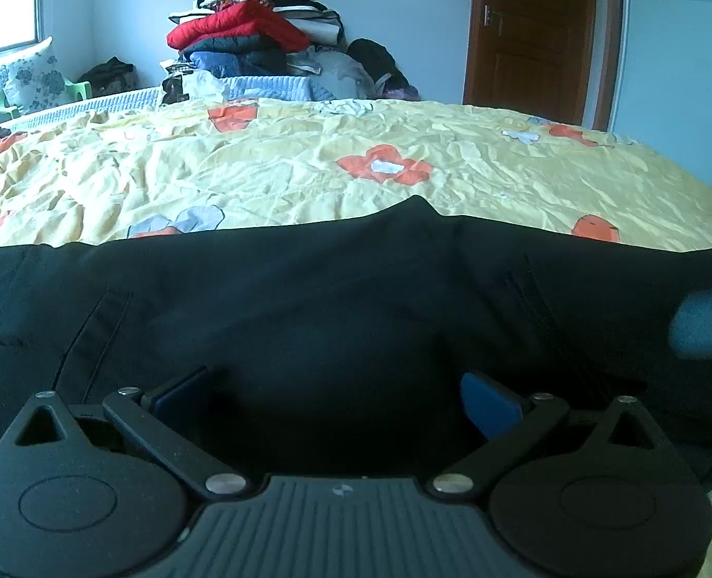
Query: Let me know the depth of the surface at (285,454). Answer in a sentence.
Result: Its depth is about 124 mm.
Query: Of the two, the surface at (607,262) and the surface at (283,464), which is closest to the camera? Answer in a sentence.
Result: The surface at (283,464) is closer.
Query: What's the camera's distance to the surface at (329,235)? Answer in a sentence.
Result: It's roughly 224 mm from the lens.
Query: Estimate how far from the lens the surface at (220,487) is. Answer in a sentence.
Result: That's 59 mm.
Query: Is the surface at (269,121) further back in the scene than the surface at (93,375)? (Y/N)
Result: Y
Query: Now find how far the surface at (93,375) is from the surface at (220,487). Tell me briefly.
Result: About 119 mm.
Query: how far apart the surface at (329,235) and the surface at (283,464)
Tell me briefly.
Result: Close to 138 mm.
